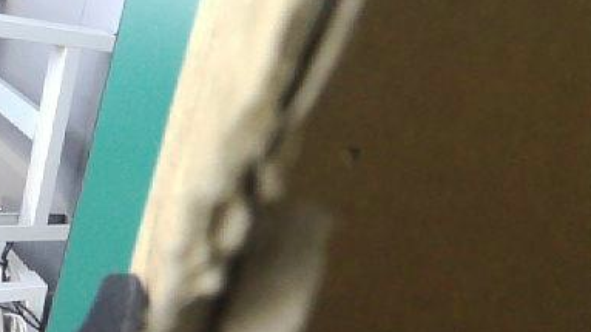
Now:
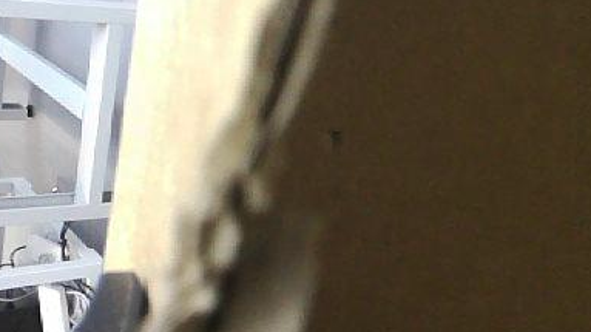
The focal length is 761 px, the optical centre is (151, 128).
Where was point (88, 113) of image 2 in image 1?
[40, 135]
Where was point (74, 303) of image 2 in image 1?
[11, 325]
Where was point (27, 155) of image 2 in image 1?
out of view
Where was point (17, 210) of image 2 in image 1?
out of view
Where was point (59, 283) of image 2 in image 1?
out of view
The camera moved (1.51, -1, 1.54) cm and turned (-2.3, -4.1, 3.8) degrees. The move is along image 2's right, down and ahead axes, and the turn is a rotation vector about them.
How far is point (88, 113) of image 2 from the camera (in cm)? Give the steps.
Same point in image 1: (40, 135)
Lens distortion: small
Without the rotation = (40, 135) rotated by (2.3, 4.1, -3.8) degrees = (95, 110)
Parallax in x = 95 - 88 = 7 px, too small to triangulate
Depth by eye: about 225.6 cm
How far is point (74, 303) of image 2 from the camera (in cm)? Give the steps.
Same point in image 1: (11, 325)
Lens distortion: small
Without the rotation = (11, 325) rotated by (2.3, 4.1, -3.8) degrees = (80, 298)
Parallax in x = 80 - 74 = 6 px, too small to triangulate
Depth by eye: about 227.0 cm
